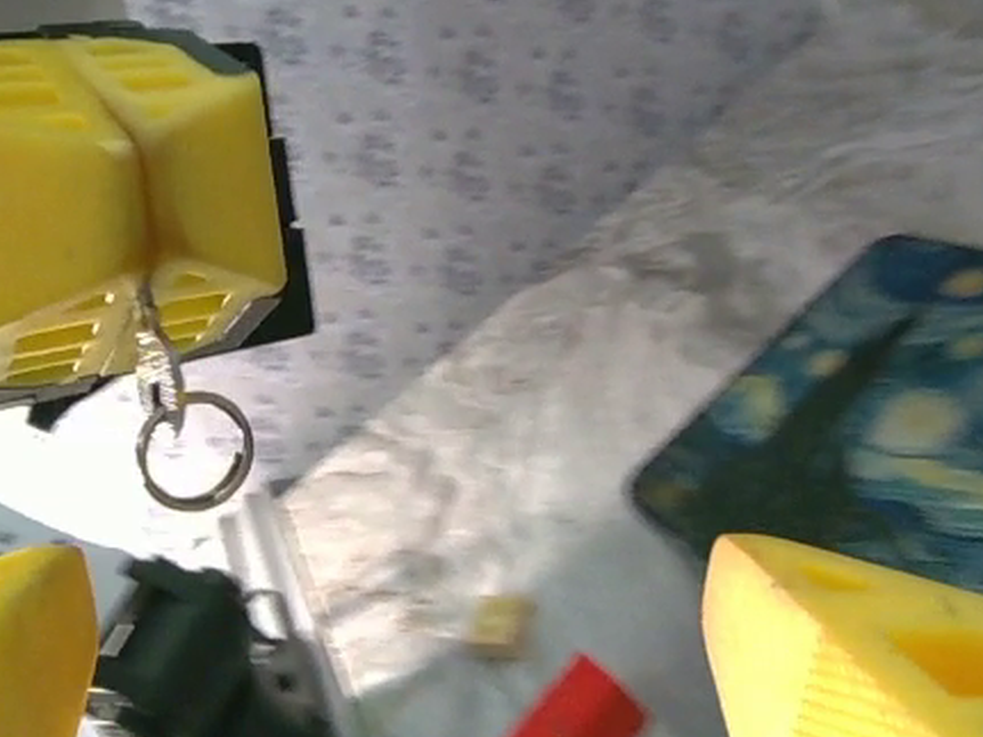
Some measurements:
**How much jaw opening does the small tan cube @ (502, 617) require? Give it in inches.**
It's about 1.2 in across.

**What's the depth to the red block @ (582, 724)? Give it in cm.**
It's roughly 37.2 cm from the lens.

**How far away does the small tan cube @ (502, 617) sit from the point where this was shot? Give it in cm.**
About 46.9 cm from the camera.

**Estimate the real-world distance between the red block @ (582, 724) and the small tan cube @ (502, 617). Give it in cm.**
It comes to 9.9 cm.

